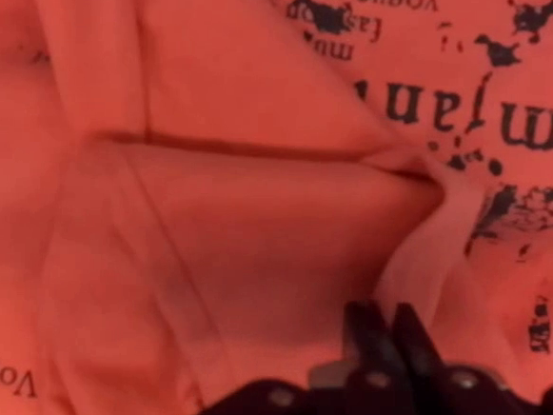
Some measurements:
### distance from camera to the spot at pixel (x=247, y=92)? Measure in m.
The depth is 0.179 m.

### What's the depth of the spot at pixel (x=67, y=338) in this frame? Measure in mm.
Somewhere near 197 mm.

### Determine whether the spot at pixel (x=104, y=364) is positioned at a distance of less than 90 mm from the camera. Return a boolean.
false

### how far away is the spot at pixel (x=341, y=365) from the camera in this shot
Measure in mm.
Roughly 149 mm.

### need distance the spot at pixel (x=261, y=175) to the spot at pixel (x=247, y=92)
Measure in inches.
1.0 in or so.

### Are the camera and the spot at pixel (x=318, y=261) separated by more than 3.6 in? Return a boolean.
true

